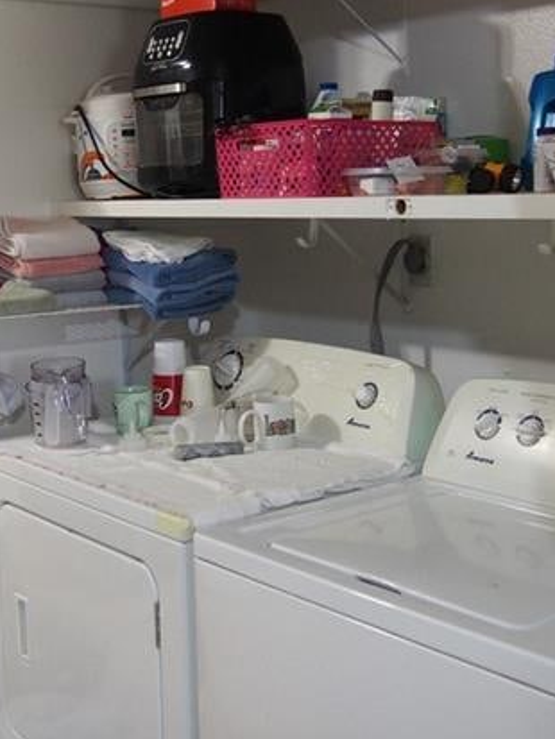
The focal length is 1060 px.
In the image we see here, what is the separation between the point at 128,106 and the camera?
7.45ft

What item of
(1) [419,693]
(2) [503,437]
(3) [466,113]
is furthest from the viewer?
(3) [466,113]

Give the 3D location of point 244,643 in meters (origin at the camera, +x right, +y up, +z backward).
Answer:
(-0.05, -0.39, -1.55)

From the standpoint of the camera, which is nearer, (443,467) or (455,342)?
(443,467)

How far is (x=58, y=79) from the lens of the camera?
2.39 metres

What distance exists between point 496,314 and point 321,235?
1.63 feet

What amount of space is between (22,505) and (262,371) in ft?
1.81

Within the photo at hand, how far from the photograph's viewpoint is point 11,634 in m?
2.13

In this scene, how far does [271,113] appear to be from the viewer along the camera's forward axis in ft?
6.92

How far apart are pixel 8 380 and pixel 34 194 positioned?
435 mm

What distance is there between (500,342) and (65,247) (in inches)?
37.1

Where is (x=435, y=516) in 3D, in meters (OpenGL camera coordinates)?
(0.25, -0.23, -1.70)

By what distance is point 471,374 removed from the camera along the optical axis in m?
2.22

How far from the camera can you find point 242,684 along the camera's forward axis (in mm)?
1561

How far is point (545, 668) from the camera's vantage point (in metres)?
1.19

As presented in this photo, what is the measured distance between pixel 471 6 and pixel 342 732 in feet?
4.64

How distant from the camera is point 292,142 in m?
1.87

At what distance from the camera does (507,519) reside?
66.3 inches

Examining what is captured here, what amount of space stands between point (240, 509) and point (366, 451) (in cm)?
37

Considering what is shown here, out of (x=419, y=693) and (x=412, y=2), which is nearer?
(x=419, y=693)

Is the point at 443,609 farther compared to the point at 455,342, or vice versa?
the point at 455,342

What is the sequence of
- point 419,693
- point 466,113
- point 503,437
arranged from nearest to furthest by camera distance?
point 419,693 < point 503,437 < point 466,113

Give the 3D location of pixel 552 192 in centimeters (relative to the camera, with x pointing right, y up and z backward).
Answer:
(38, 25, -150)
